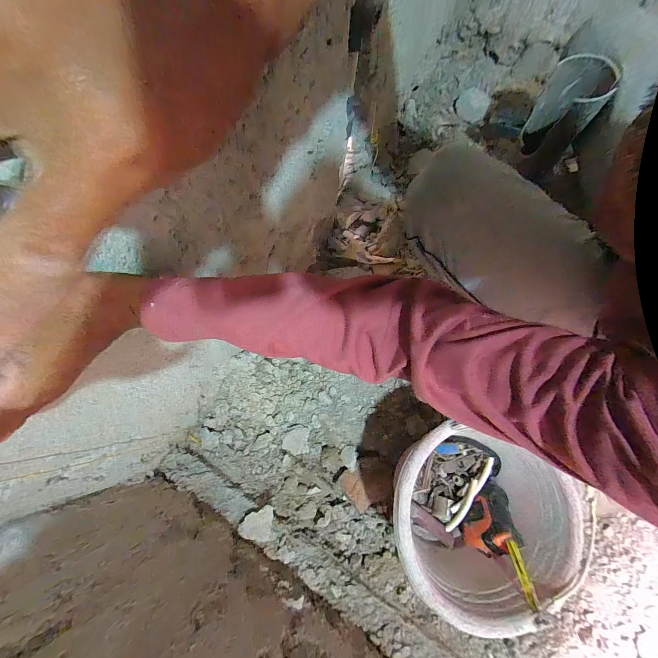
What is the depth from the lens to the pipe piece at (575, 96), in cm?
52.5
